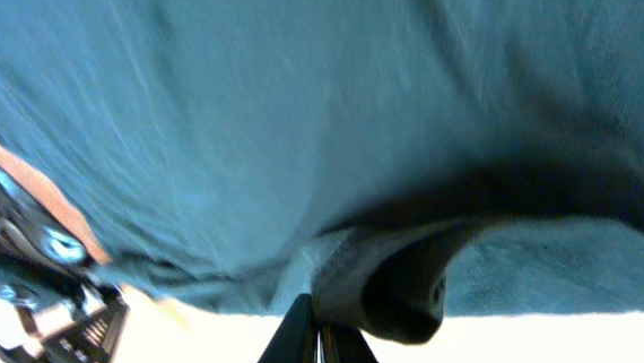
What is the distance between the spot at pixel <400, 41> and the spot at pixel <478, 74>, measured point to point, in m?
Approx. 0.025m
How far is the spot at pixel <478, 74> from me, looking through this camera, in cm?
Approx. 10.6cm
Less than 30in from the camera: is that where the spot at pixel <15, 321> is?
Yes
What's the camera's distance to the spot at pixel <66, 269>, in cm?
Approx. 57.9cm
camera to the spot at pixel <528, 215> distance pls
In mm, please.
Approx. 125mm
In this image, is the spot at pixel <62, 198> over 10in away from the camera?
Yes
